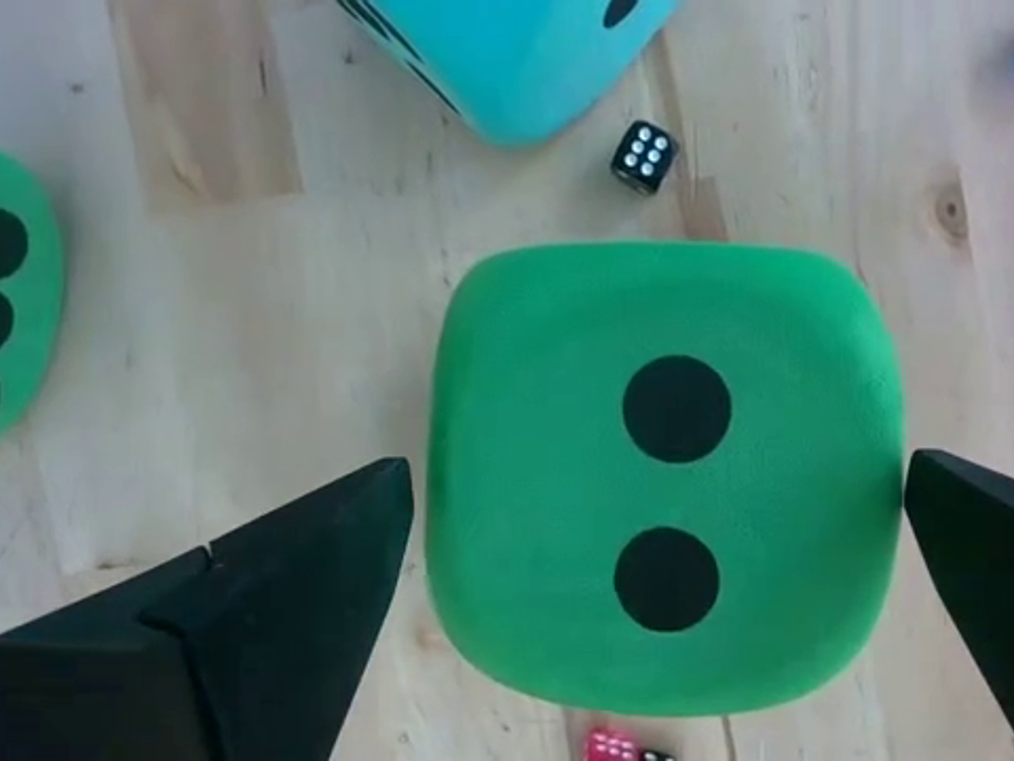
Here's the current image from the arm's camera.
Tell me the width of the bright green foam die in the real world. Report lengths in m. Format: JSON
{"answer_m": 0.074}
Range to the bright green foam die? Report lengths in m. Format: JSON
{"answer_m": 0.108}
